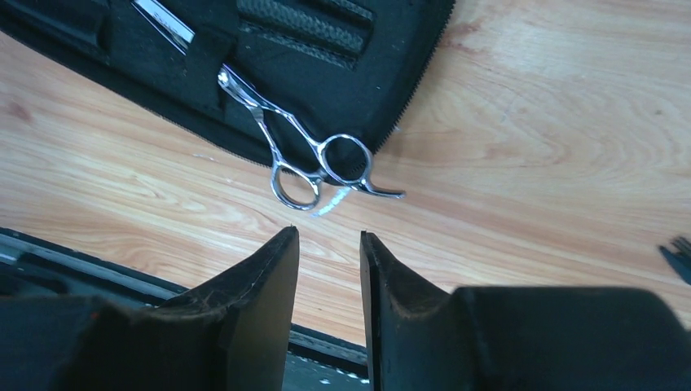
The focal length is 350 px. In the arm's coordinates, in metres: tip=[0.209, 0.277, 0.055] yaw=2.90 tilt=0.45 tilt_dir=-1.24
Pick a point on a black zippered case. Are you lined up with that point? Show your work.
Black zippered case: pixel (332, 56)
Where the gripper would land: (351, 190)
Error right in the image ~ -0.005 m
Error up in the image ~ 0.068 m
Image right, in the arm's axes = (cos(yaw), sin(yaw)) = (cos(2.90), sin(2.90)) = (-0.971, 0.239)
Image up, in the arm's axes = (-sin(yaw), cos(yaw)) = (-0.239, -0.971)
Move = error right * image right + error up * image up = -0.005 * (-0.971, 0.239) + 0.068 * (-0.239, -0.971) = (-0.011, -0.067) m
Goal = tip + move = (0.209, 0.277) + (-0.011, -0.067) = (0.198, 0.210) m
Length of the move = sqrt((-0.011)**2 + (-0.067)**2) = 0.068 m
Lined up (within 0.02 m)? 0.068 >= 0.02, so no
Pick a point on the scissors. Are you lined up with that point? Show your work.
Scissors: pixel (164, 20)
Where the gripper would land: (351, 190)
Error right in the image ~ -0.084 m
Error up in the image ~ 0.081 m
Image right, in the arm's axes = (cos(yaw), sin(yaw)) = (cos(2.90), sin(2.90)) = (-0.971, 0.239)
Image up, in the arm's axes = (-sin(yaw), cos(yaw)) = (-0.239, -0.971)
Move = error right * image right + error up * image up = -0.084 * (-0.971, 0.239) + 0.081 * (-0.239, -0.971) = (0.062, -0.099) m
Goal = tip + move = (0.209, 0.277) + (0.062, -0.099) = (0.271, 0.178) m
Length of the move = sqrt(0.062**2 + (-0.099)**2) = 0.117 m
Lined up (within 0.02 m)? 0.117 >= 0.02, so no
